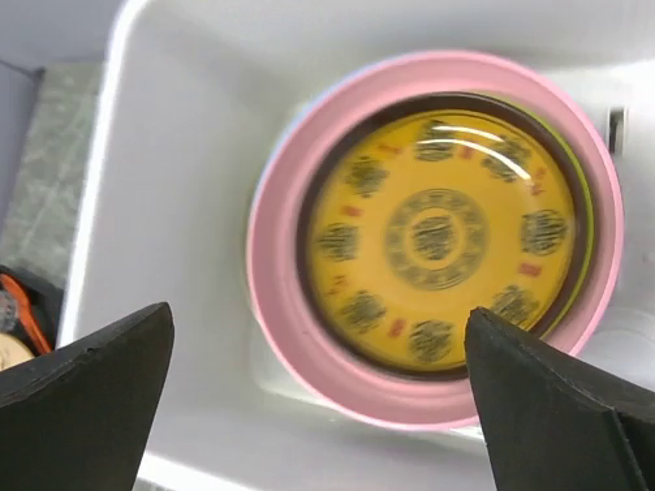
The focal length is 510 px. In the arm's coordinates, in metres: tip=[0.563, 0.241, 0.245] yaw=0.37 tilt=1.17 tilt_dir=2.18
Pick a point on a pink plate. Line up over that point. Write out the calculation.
Pink plate: at (370, 395)
Where the gripper would land: (447, 342)
Gap right in the image ~ -0.040 m
Gap up in the image ~ -0.026 m
Image right, in the arm's axes = (cos(yaw), sin(yaw)) = (cos(0.37), sin(0.37)) = (0.932, 0.362)
Image up, in the arm's axes = (-sin(yaw), cos(yaw)) = (-0.362, 0.932)
Move = gap right * image right + gap up * image up = -0.040 * (0.932, 0.362) + (-0.026) * (-0.362, 0.932) = (-0.028, -0.039) m
Goal = tip + move = (0.563, 0.241) + (-0.028, -0.039) = (0.535, 0.202) m
Length of the move = sqrt((-0.028)**2 + (-0.039)**2) = 0.048 m
Already lined up (within 0.02 m)? 0.048 >= 0.02, so no
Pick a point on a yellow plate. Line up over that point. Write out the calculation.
Yellow plate: at (448, 206)
Where the gripper would land: (447, 342)
Gap right in the image ~ 0.005 m
Gap up in the image ~ 0.070 m
Image right, in the arm's axes = (cos(yaw), sin(yaw)) = (cos(0.37), sin(0.37)) = (0.932, 0.362)
Image up, in the arm's axes = (-sin(yaw), cos(yaw)) = (-0.362, 0.932)
Move = gap right * image right + gap up * image up = 0.005 * (0.932, 0.362) + 0.070 * (-0.362, 0.932) = (-0.021, 0.067) m
Goal = tip + move = (0.563, 0.241) + (-0.021, 0.067) = (0.542, 0.308) m
Length of the move = sqrt((-0.021)**2 + 0.067**2) = 0.070 m
Already lined up (within 0.02 m)? 0.070 >= 0.02, so no
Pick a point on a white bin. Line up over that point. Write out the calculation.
White bin: at (232, 37)
Where the gripper would land: (447, 342)
Gap right in the image ~ -0.124 m
Gap up in the image ~ 0.200 m
Image right, in the arm's axes = (cos(yaw), sin(yaw)) = (cos(0.37), sin(0.37)) = (0.932, 0.362)
Image up, in the arm's axes = (-sin(yaw), cos(yaw)) = (-0.362, 0.932)
Move = gap right * image right + gap up * image up = -0.124 * (0.932, 0.362) + 0.200 * (-0.362, 0.932) = (-0.188, 0.142) m
Goal = tip + move = (0.563, 0.241) + (-0.188, 0.142) = (0.375, 0.383) m
Length of the move = sqrt((-0.188)**2 + 0.142**2) = 0.236 m
Already lined up (within 0.02 m)? 0.236 >= 0.02, so no
